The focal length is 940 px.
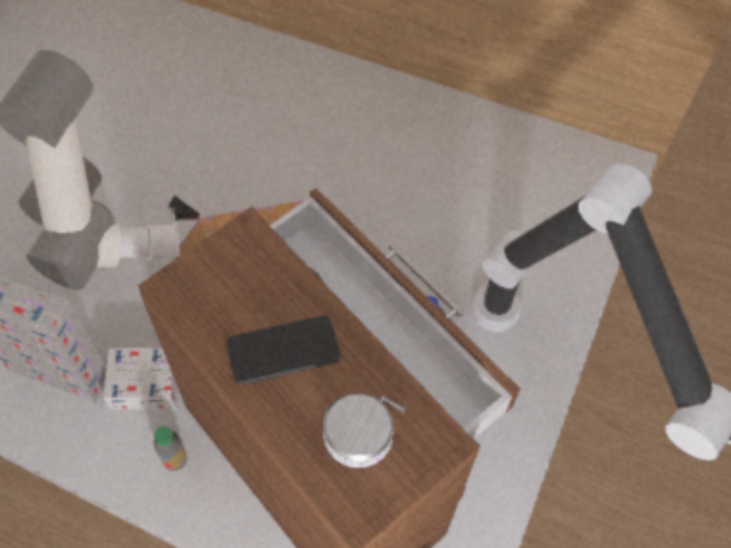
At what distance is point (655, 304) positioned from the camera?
1255 mm

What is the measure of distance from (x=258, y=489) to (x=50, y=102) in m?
0.680

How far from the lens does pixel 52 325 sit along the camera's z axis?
54.88 inches

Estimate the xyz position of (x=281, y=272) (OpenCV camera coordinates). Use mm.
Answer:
(-116, -3, 1283)

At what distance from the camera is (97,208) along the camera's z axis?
1498mm

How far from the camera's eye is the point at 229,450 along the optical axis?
1499mm

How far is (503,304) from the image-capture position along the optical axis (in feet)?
5.529

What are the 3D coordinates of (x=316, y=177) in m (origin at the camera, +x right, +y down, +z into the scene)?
(-0.101, -0.195, 1.899)

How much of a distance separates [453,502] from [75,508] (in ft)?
3.942

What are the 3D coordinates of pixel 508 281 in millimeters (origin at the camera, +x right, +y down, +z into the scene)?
(231, 12, 1578)

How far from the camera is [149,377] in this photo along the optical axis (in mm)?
1621

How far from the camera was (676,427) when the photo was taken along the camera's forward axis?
4.045ft

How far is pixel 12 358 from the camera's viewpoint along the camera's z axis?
1.601m

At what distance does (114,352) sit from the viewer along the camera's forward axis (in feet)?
5.385

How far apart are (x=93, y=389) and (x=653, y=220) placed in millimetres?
1641
